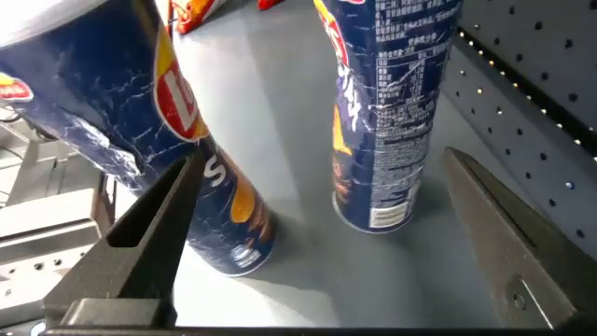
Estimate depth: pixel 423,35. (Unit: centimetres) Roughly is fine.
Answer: It's about 11 cm away.
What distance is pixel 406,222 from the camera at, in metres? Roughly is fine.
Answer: The camera is 0.22 m from pixel 406,222.
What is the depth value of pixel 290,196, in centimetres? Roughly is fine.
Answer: Estimated at 25 cm.
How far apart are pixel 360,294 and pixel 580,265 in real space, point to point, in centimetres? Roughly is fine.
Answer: Looks like 15 cm.
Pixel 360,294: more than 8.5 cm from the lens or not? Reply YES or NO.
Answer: YES
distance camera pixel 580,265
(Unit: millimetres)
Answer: 71 mm.
